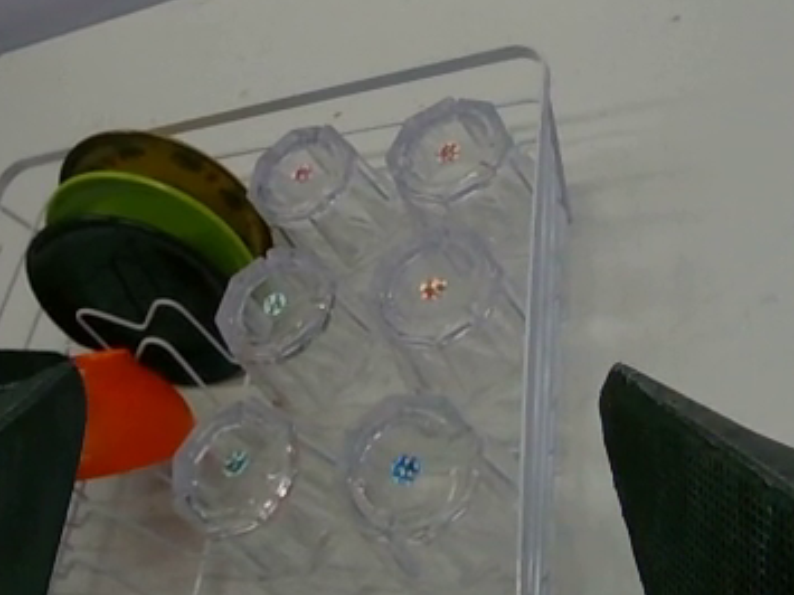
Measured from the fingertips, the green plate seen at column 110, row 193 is 38 cm away.
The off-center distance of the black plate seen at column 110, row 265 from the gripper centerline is 14 cm left.
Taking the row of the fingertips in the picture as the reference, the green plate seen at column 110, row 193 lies above it.
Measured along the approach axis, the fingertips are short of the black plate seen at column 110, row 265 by 24 cm.
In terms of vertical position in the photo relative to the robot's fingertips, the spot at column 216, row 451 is further down.
